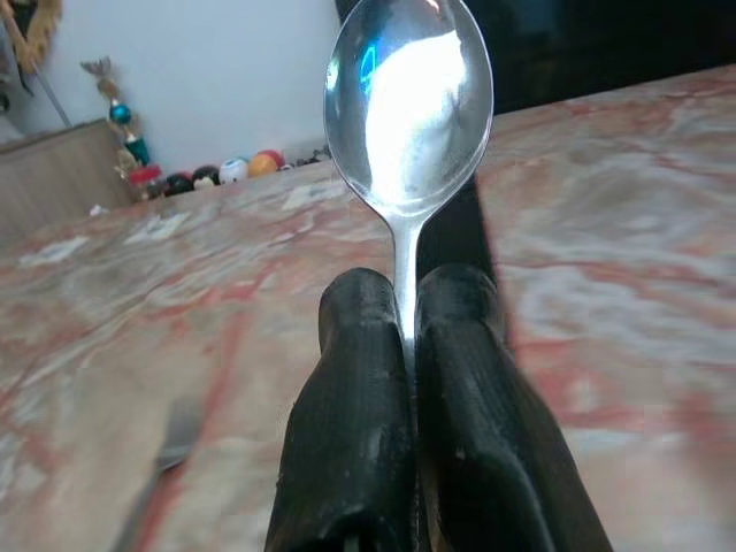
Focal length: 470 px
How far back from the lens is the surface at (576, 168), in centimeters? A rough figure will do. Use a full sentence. The depth of the surface at (576, 168) is 52 cm.
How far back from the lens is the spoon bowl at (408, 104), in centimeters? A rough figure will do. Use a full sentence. The depth of the spoon bowl at (408, 104) is 11 cm.
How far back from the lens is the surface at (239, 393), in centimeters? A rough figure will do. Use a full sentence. The depth of the surface at (239, 393) is 34 cm.
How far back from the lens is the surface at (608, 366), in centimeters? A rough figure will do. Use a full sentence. The depth of the surface at (608, 366) is 26 cm.
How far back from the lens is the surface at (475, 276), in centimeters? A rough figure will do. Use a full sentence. The depth of the surface at (475, 276) is 10 cm.
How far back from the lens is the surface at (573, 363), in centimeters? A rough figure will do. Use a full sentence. The depth of the surface at (573, 363) is 27 cm.
